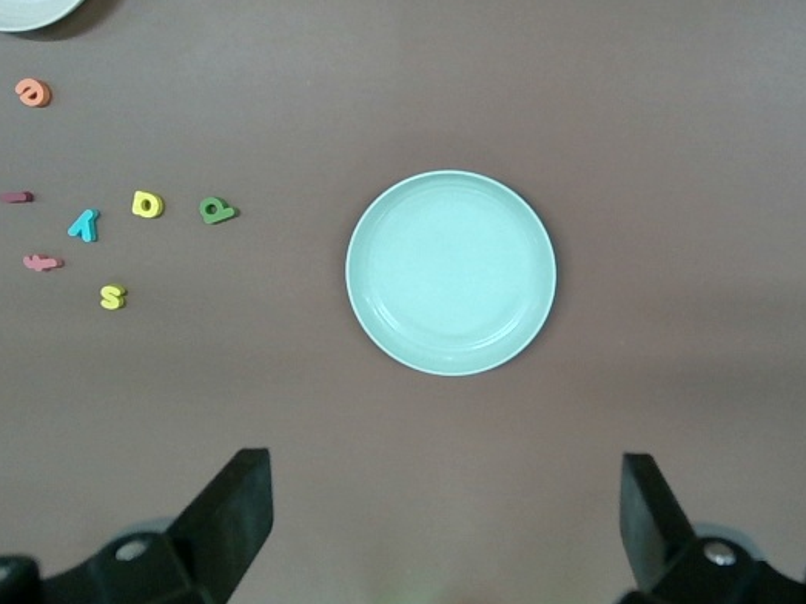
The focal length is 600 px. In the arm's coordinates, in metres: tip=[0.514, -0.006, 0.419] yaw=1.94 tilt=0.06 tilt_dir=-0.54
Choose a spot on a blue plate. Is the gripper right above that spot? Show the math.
Blue plate: pixel (450, 258)
Where the gripper would land: (496, 244)
Gap right in the image ≈ -0.045 m
Gap up in the image ≈ -0.014 m
Image right, in the arm's axes = (cos(yaw), sin(yaw)) = (cos(1.94), sin(1.94)) = (-0.361, 0.933)
Image up, in the arm's axes = (-sin(yaw), cos(yaw)) = (-0.933, -0.361)
Move = gap right × image right + gap up × image up = -0.045 × (-0.361, 0.933) + (-0.014) × (-0.933, -0.361) = (0.029, -0.037) m
New position = tip + move = (0.514, -0.006) + (0.029, -0.037) = (0.543, -0.043) m
Length of the move = √(0.029² + (-0.037)²) = 0.047 m
Lined up (within 0.02 m)? 0.047 ≥ 0.02, so no
